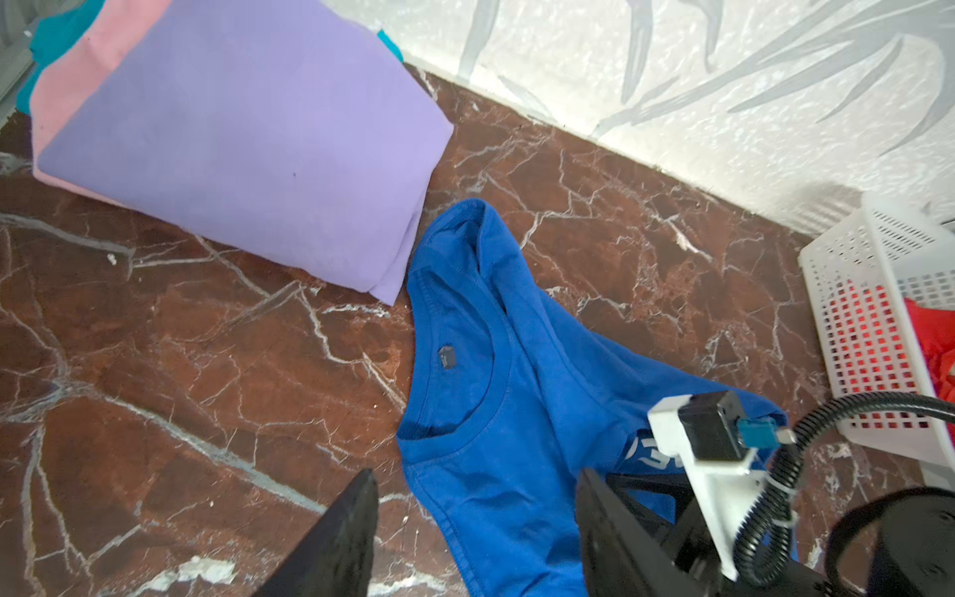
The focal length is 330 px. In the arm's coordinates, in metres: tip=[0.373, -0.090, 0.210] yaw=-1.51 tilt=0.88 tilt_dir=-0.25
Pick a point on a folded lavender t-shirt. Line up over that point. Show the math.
Folded lavender t-shirt: pixel (247, 154)
Where the gripper would land: (387, 453)
Error right in the image ≈ -0.120 m
Error up in the image ≈ 0.189 m
Image right, in the arm's axes = (cos(yaw), sin(yaw)) = (cos(-1.51), sin(-1.51)) = (0.061, -0.998)
Image up, in the arm's axes = (-sin(yaw), cos(yaw)) = (0.998, 0.061)
Move = error right * image right + error up * image up = -0.120 * (0.061, -0.998) + 0.189 * (0.998, 0.061) = (0.181, 0.131) m
Goal = tip + move = (0.373, -0.090) + (0.181, 0.131) = (0.554, 0.041) m
Distance to move = sqrt(0.181^2 + 0.131^2) = 0.223 m
Lined up already (within 0.02 m)? 0.223 >= 0.02, so no
